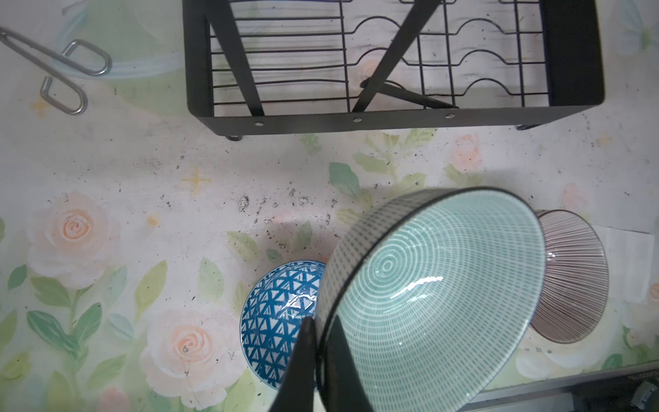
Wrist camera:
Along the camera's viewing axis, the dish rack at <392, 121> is 9 in out.
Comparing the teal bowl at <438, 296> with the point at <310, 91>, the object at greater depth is the point at <310, 91>.
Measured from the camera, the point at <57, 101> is 10 in away.
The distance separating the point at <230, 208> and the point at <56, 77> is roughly 9 in.
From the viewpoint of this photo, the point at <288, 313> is 9 in away.
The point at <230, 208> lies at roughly 11 in from the camera.
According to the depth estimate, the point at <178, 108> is 11 in from the camera.
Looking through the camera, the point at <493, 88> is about 12 in away.
